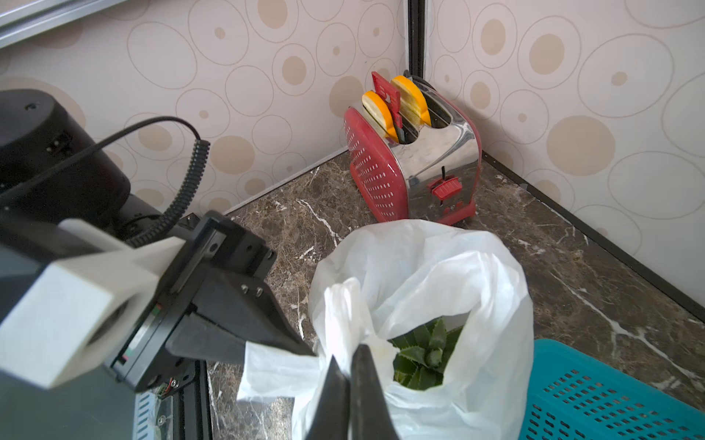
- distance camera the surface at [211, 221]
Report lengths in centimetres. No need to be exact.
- ~16cm
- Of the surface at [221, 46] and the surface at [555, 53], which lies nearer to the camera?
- the surface at [555, 53]
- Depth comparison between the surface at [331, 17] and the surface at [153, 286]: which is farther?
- the surface at [331, 17]
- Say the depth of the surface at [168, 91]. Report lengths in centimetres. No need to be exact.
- ~50cm
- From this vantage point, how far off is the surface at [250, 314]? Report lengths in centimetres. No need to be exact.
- ~14cm
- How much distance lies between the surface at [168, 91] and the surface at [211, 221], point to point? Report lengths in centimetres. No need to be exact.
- ~50cm
